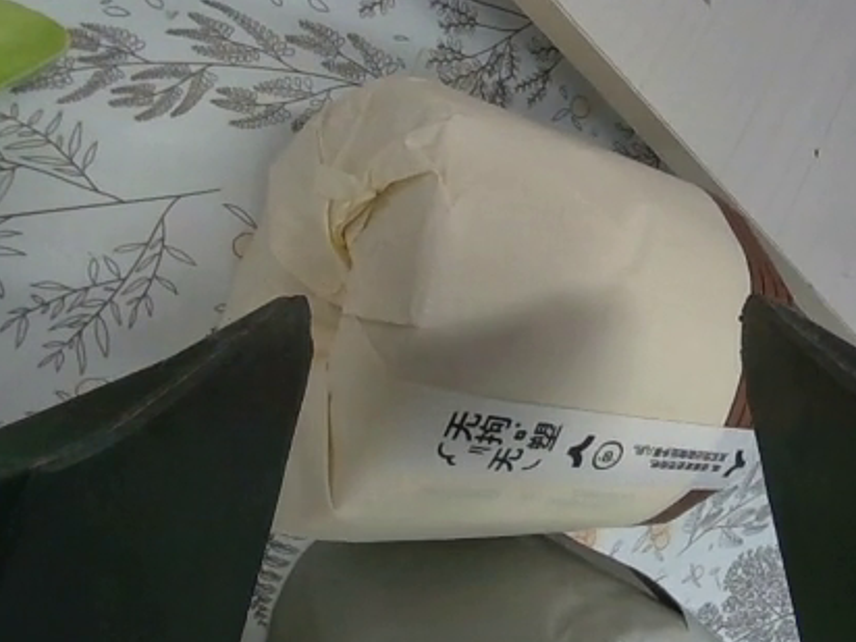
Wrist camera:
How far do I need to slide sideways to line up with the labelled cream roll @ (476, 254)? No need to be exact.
Left: 1 cm.
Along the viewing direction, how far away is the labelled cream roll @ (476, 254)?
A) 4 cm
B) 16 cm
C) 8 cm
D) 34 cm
B
